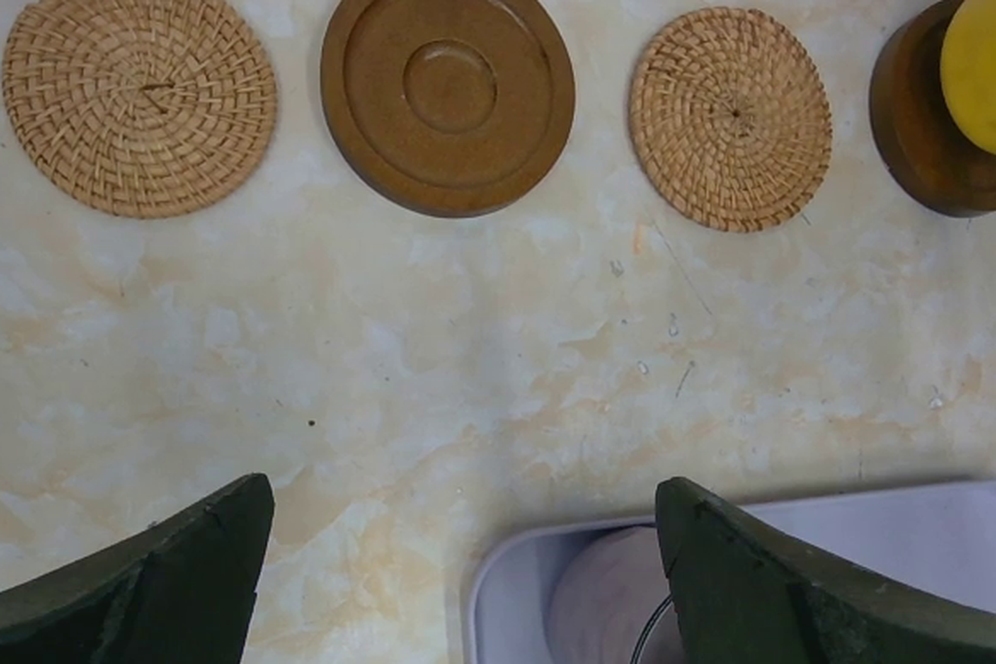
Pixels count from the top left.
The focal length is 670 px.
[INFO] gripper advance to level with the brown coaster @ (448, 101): 200 mm
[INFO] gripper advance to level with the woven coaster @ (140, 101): 175 mm
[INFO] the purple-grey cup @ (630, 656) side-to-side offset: 53 mm right
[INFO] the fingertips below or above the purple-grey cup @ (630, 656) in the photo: Above
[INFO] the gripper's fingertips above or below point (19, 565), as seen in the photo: Above
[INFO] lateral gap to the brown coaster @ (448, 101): 8 mm left
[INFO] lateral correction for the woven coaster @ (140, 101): Left
